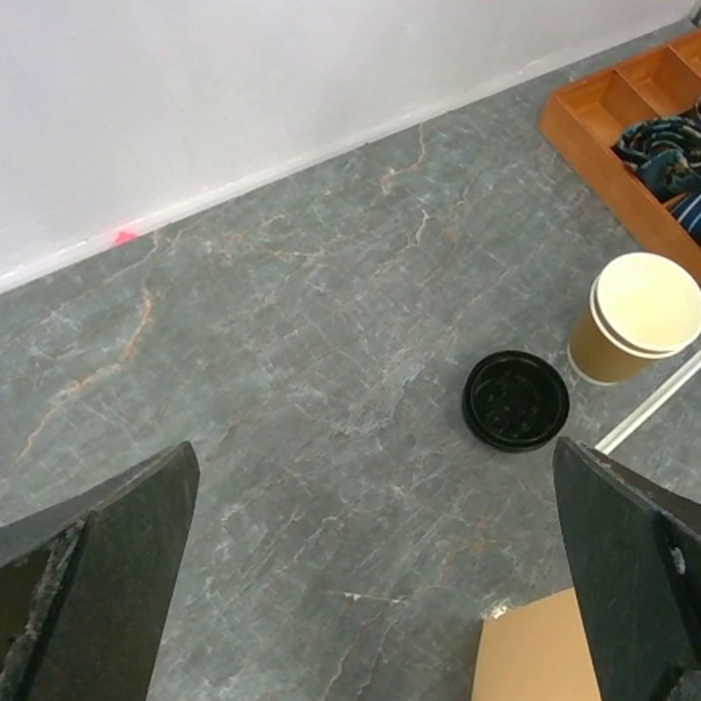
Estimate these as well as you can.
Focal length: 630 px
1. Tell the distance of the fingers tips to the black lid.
422 millimeters.
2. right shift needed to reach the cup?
Yes.
